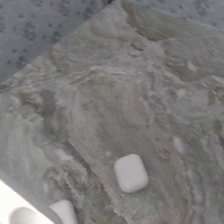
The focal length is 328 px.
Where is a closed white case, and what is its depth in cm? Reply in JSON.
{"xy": [131, 173], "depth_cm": 48.1}
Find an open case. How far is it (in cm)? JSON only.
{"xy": [9, 212], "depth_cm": 14.4}
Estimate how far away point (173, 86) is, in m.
0.597
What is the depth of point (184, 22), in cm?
71.2
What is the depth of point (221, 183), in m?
0.452
